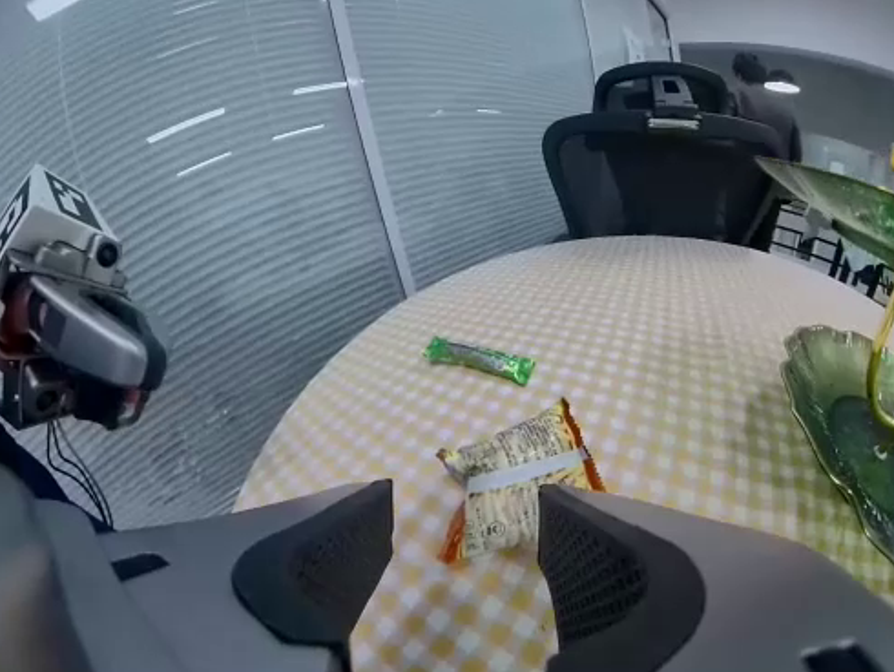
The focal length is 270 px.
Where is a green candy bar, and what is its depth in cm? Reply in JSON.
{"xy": [513, 367], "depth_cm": 25.4}
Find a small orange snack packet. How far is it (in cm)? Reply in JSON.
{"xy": [500, 472], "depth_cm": 13.4}
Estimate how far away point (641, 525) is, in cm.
6.3
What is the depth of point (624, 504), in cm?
7.6
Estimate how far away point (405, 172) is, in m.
0.570
